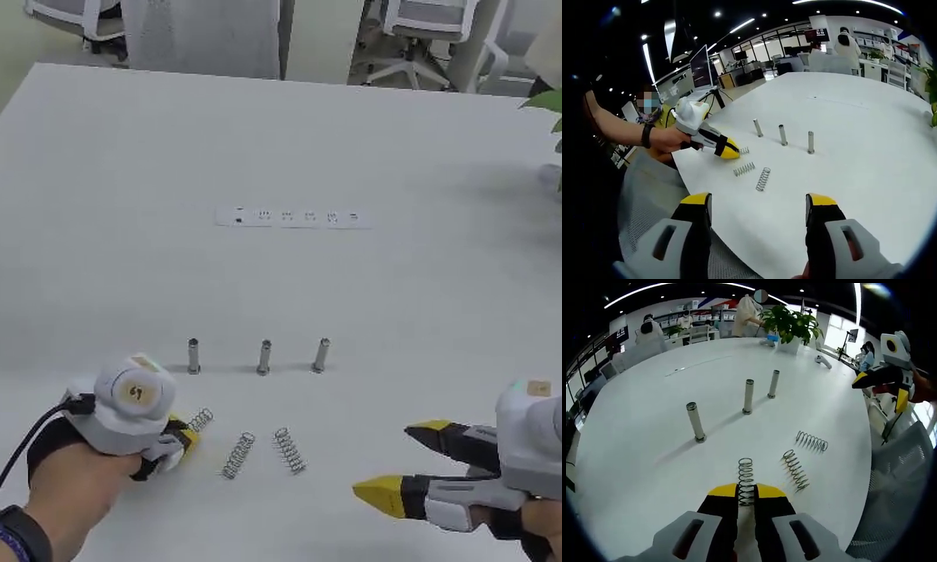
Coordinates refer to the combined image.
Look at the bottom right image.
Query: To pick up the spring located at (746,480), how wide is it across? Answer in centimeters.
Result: 1.7 centimetres
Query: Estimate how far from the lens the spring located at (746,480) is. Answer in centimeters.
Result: 12.9 centimetres
